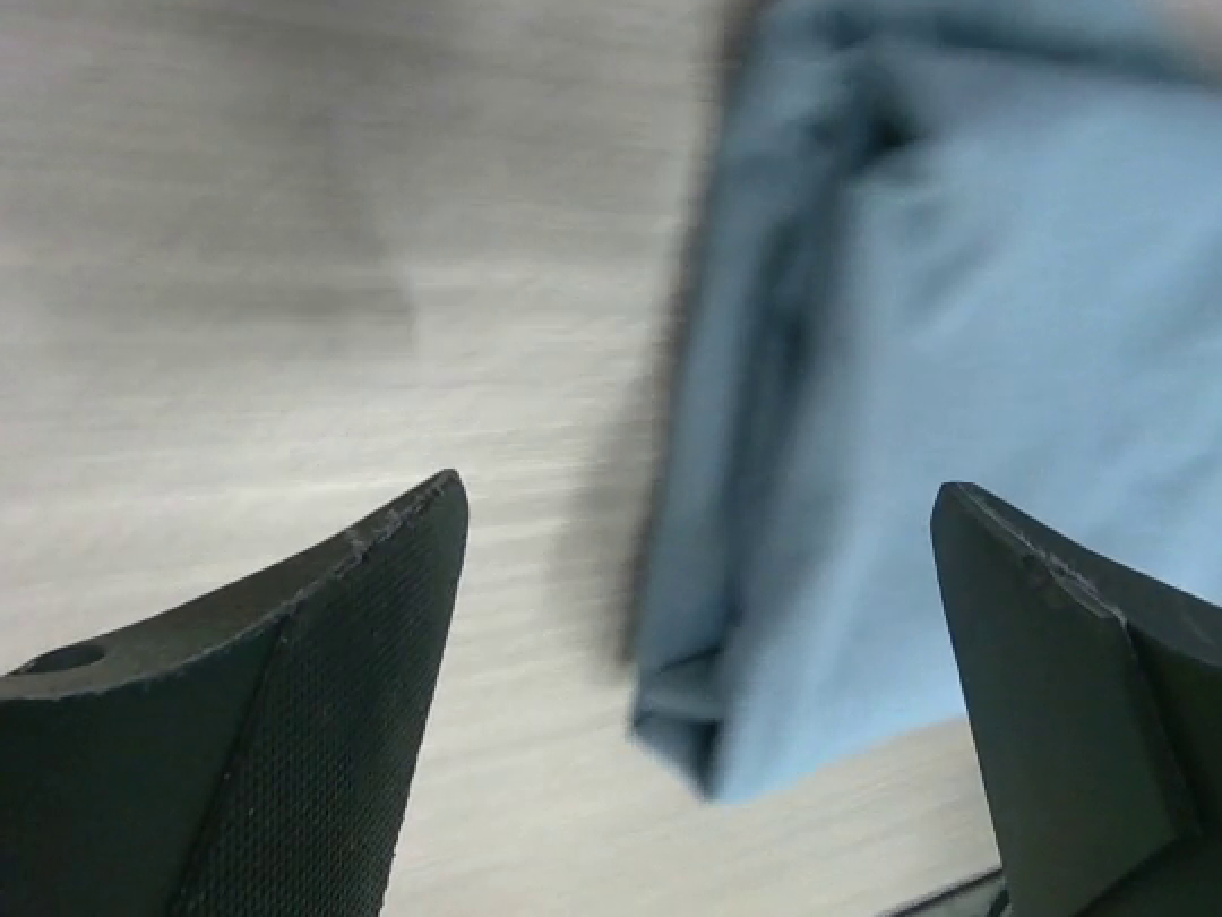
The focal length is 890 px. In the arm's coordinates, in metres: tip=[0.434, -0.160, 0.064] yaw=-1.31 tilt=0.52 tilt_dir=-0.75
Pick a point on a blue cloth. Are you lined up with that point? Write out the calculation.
Blue cloth: pixel (1048, 270)
Spot straight below the gripper: (599, 339)
Gap right in the image ≈ 0.104 m
Gap up in the image ≈ 0.003 m
Image right, in the arm's axes = (cos(yaw), sin(yaw)) = (cos(-1.31), sin(-1.31)) = (0.258, -0.966)
Image up, in the arm's axes = (-sin(yaw), cos(yaw)) = (0.966, 0.258)
Move = gap right * image right + gap up * image up = 0.104 * (0.258, -0.966) + 0.003 * (0.966, 0.258) = (0.030, -0.100) m
New position = tip + move = (0.434, -0.160) + (0.030, -0.100) = (0.464, -0.260) m
Length of the move = sqrt(0.030^2 + (-0.100)^2) = 0.104 m
Lined up (within 0.02 m)? 0.104 >= 0.02, so no
